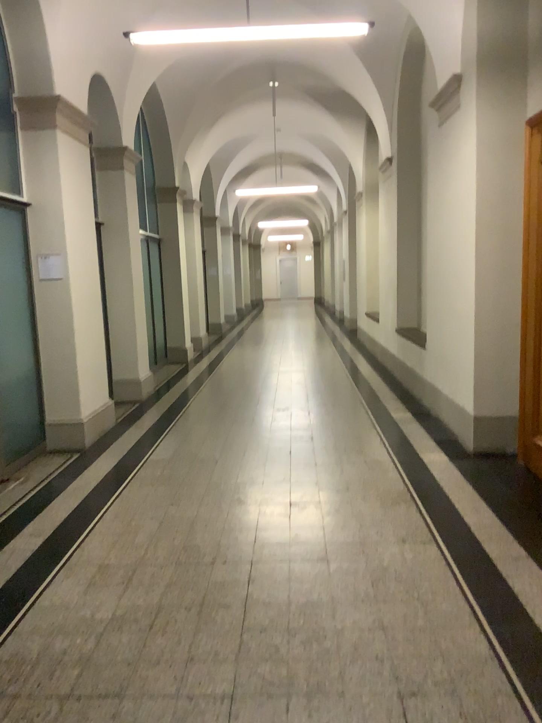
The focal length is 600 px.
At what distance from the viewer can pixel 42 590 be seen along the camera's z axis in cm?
291

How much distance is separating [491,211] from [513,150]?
0.48 meters

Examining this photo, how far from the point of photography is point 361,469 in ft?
14.9

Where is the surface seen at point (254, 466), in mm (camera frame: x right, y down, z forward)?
(-123, 876, 4672)

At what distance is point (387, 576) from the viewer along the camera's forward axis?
9.73ft

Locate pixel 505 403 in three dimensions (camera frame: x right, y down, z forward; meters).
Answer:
(1.89, 0.40, 4.82)

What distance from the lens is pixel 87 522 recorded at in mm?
3740

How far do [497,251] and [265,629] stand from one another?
11.2 ft

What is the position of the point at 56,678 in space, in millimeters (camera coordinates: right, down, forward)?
(-815, 1237, 2289)

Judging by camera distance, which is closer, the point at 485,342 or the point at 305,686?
the point at 305,686

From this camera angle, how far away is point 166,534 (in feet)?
11.6

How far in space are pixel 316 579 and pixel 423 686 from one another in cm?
87

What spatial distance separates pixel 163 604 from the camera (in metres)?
2.77

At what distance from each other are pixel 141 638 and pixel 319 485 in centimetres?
195

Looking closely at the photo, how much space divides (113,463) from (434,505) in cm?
255

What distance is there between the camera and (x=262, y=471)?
4543 mm

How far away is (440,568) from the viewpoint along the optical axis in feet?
9.96

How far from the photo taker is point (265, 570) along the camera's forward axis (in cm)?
306

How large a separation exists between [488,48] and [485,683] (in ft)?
13.9
